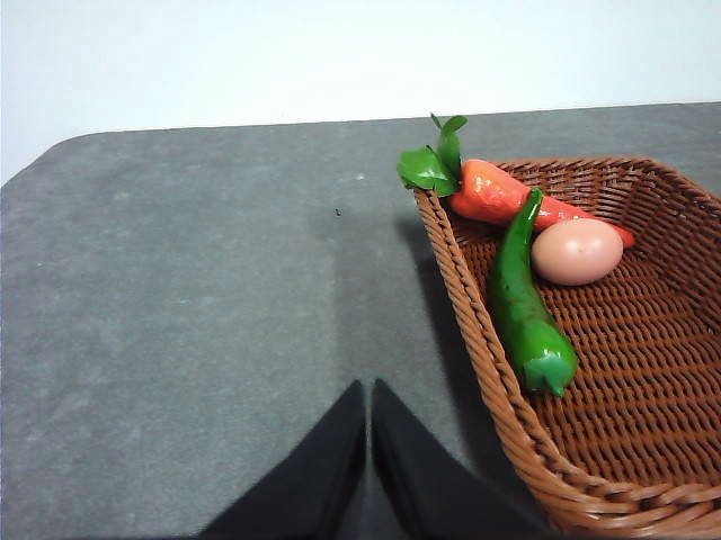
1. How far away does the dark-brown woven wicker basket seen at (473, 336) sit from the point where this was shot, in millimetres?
228 mm
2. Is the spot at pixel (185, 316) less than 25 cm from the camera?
Nope
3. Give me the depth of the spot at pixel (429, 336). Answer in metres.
0.330 m
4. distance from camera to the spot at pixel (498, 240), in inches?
16.1 in
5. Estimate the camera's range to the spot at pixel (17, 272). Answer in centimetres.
40.6 cm
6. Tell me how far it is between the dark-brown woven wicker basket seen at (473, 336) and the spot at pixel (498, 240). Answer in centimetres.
19.7 cm
